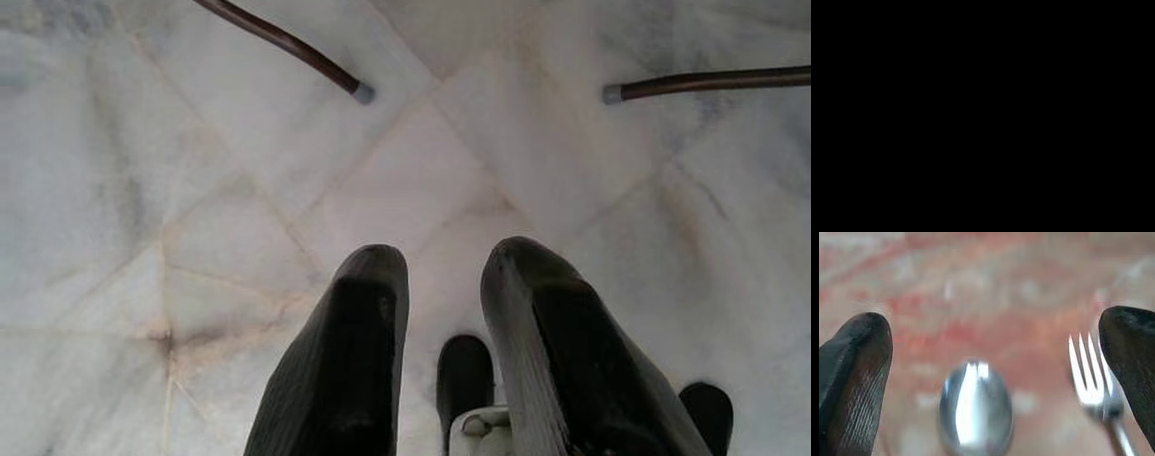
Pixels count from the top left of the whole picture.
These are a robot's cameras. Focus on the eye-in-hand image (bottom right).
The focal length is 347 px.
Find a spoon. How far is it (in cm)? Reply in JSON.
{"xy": [975, 415], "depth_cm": 18.0}
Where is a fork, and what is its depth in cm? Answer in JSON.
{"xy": [1096, 379], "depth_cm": 20.7}
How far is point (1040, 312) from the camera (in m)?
0.280
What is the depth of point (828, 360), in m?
0.071
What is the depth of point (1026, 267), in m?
0.355
